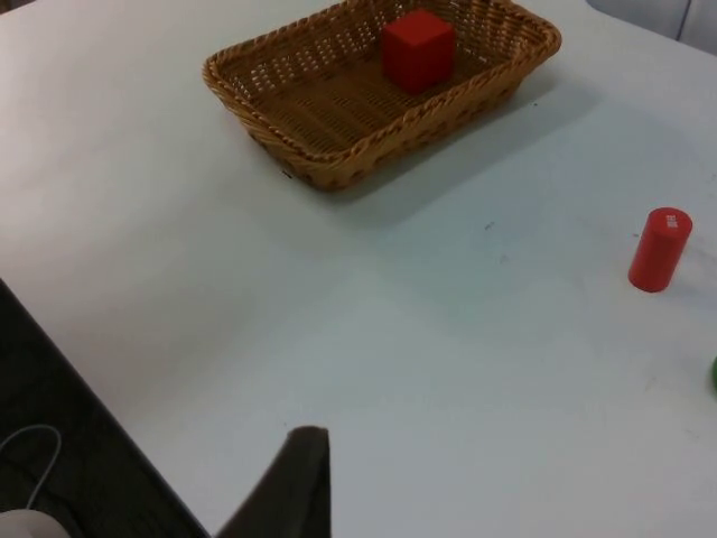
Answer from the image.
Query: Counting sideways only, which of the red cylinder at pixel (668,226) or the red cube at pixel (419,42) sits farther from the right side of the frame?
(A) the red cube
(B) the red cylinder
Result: (A) the red cube
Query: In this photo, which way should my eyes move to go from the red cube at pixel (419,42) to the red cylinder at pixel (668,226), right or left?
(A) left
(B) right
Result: (B) right
